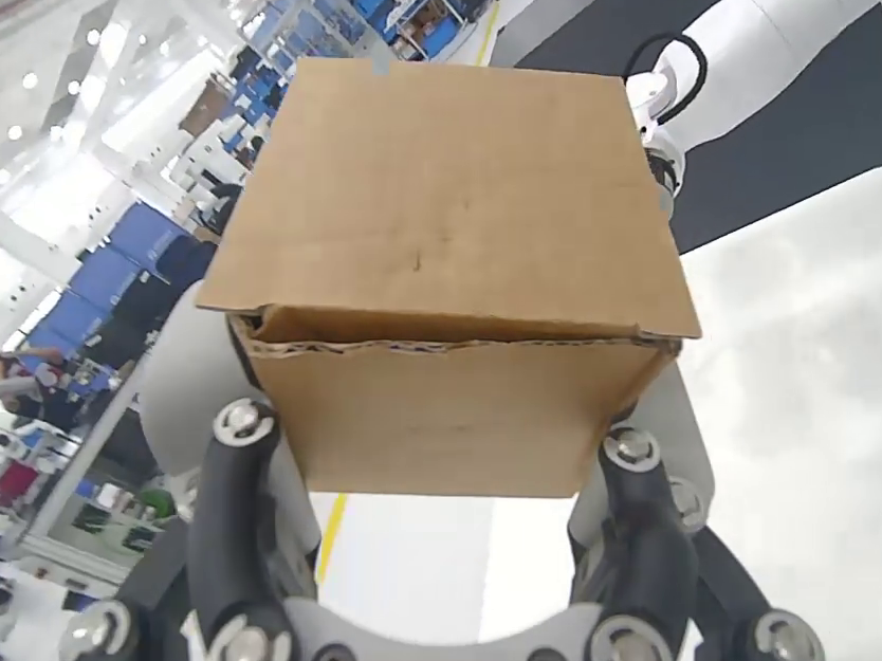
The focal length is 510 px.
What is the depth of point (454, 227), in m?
0.090
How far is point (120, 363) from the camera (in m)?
2.995
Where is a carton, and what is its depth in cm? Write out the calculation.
Pixel: (437, 262)
Edges: (207, 270), (687, 287)
Apparent size = √((687 - 207)² + (287 - 270)²) = 480 px
Physical size ≈ 8.0 cm
Distance = focal length · physical size / apparent size = 510 · 8.0 / 480 = 8.5 cm
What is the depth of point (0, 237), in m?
6.303
